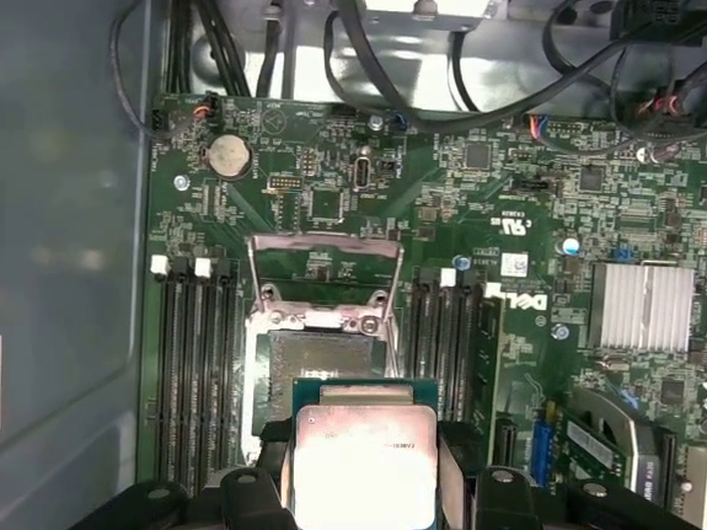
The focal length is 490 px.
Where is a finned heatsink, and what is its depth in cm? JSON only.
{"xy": [644, 306], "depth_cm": 23.6}
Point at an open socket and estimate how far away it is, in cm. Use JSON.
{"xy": [315, 365], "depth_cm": 24.3}
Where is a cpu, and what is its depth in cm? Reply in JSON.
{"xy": [364, 464], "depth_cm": 14.1}
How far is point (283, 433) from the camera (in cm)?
13.6
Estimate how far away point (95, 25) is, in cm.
18.4
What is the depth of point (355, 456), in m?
0.141
